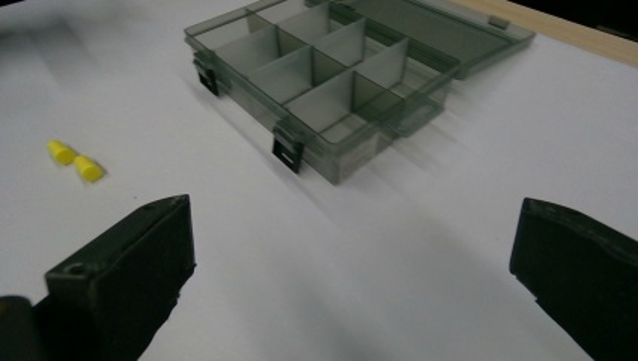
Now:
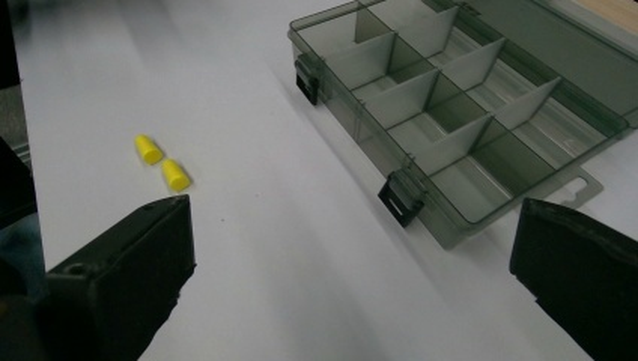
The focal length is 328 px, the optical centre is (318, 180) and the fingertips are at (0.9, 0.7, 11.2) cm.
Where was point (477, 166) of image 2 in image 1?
[356, 117]
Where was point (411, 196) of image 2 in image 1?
[291, 140]
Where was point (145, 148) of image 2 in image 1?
[56, 149]
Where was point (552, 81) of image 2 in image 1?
[403, 42]
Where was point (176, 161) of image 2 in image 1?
[90, 158]
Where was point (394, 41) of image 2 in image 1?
[277, 33]
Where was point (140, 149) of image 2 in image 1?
[52, 152]
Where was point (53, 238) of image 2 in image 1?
out of view
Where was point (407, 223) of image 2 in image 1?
[298, 169]
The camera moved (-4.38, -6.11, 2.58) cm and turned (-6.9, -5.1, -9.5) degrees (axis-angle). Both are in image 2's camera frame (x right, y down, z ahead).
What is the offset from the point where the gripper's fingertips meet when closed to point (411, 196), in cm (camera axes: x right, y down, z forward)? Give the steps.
Same point in image 1: (291, 140)
Lens distortion: small
Corrected for the turn = (291, 140) rotated by (6.9, 5.1, 9.5) degrees = (330, 98)
Parallax in y = 98 - 196 = -98 px
Pixels from centre = 98 - 180 = -82 px
Depth = (focal length × move down - pixels from centre × move ahead) / parallax = (328 × (-6.11) - (-82) × 2.58) / (-98) = (-2004.08 - (-211.56)) / (-98) = -1792.52 / (-98) = 18.3 cm
Right of the camera = (x - centre x) × depth / focal length = (411 - 318) × 18.3 / 328 = 5.2 cm
Down from the camera = (y - centre y) × depth / focal length = (196 - 180) × 18.3 / 328 = 0.9 cm
From the fingertips = (right, down, depth) - fingertips = (5.2, 0.9, 18.3) - (0.9, 0.7, 11.2) = (4.3, 0.2, 7.1) cm
Would closing now pinch that exact spot? no
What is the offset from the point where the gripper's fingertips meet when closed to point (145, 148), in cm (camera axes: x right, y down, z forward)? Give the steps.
Same point in image 1: (56, 149)
Lens distortion: small
Corrected for the turn = (56, 149) rotated by (6.9, 5.1, 9.5) degrees = (106, 73)
Parallax in y = 73 - 148 = -75 px
Pixels from centre = 73 - 180 = -107 px
Depth = (focal length × move down - pixels from centre × move ahead) / parallax = (328 × (-6.11) - (-107) × 2.58) / (-75) = (-2004.08 - (-276.06)) / (-75) = -1728.02 / (-75) = 23.0 cm
Right of the camera = (x - centre x) × depth / focal length = (145 - 318) × 23.0 / 328 = -12.1 cm
Down from the camera = (y - centre y) × depth / focal length = (148 - 180) × 23.0 / 328 = -2.2 cm
From the fingertips = (right, down, depth) - fingertips = (-12.1, -2.2, 23.0) - (0.9, 0.7, 11.2) = (-13.0, -2.9, 11.8) cm
Would closing now pinch that exact spot? no
